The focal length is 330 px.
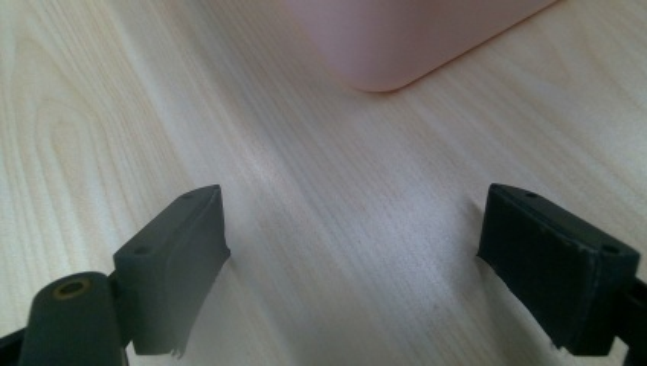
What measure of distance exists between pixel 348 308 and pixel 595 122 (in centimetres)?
10.4

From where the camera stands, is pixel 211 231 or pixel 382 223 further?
pixel 382 223

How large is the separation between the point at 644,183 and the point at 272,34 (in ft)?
0.459

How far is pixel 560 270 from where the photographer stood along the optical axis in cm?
6.4

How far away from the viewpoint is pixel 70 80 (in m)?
0.135

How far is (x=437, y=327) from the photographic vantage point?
0.313 ft

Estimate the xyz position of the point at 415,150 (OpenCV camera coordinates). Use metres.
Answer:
(0.032, -0.011, 0.114)

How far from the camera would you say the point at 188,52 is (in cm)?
13.5

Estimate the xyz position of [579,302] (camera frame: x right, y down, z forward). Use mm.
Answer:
(47, 22, 60)

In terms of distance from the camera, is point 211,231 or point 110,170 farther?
point 110,170

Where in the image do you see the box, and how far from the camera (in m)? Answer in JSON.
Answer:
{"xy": [397, 38], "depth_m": 0.096}

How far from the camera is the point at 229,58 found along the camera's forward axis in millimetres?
132

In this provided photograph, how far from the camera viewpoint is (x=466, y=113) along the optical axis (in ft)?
0.382

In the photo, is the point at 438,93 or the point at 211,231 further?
the point at 438,93

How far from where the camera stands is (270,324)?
99mm

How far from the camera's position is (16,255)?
112 millimetres

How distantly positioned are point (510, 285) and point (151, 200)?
11.2 centimetres

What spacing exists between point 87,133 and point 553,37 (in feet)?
0.592
